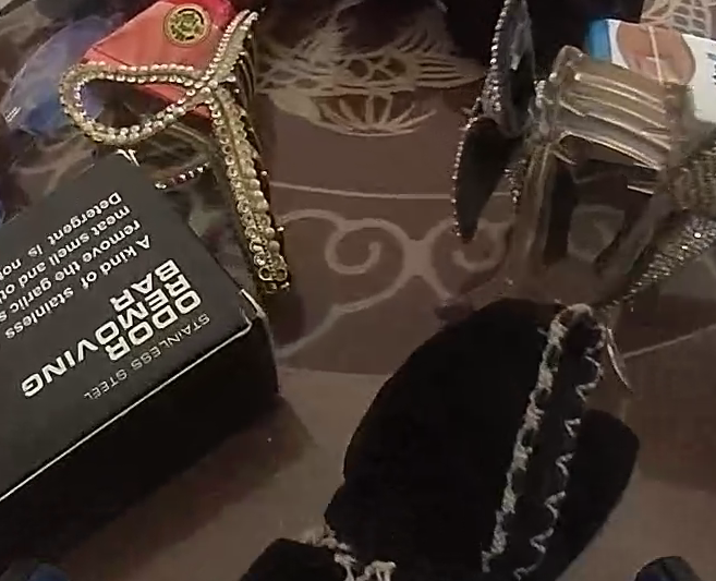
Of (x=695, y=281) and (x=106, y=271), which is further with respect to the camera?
(x=695, y=281)

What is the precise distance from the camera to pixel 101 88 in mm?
158

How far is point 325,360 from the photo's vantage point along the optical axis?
0.148 meters

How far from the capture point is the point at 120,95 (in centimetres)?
16.0

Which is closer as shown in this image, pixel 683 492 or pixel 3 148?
pixel 683 492

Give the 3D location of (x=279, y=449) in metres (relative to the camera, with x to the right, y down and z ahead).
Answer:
(-0.016, 0.033, 0.136)

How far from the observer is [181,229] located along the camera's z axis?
0.400ft

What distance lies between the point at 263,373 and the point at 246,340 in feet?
0.045

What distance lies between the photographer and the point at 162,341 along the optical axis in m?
0.109

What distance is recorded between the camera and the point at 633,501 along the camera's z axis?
0.125 meters

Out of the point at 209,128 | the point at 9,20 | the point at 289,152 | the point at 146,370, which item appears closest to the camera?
the point at 146,370

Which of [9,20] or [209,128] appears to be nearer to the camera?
[209,128]

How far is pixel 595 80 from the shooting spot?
0.376 ft

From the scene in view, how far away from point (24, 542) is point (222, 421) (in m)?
0.046

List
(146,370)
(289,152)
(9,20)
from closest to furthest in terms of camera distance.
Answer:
1. (146,370)
2. (289,152)
3. (9,20)

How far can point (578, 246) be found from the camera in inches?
6.32

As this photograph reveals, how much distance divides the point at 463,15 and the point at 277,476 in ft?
0.453

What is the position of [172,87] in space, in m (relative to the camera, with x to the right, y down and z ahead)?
(-0.046, -0.052, 0.161)

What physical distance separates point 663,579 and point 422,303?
82 millimetres

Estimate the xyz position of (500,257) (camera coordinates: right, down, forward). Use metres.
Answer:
(0.034, -0.008, 0.159)

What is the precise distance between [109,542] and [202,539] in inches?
0.80

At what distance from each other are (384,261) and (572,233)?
4.8cm

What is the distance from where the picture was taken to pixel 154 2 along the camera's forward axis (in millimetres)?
199
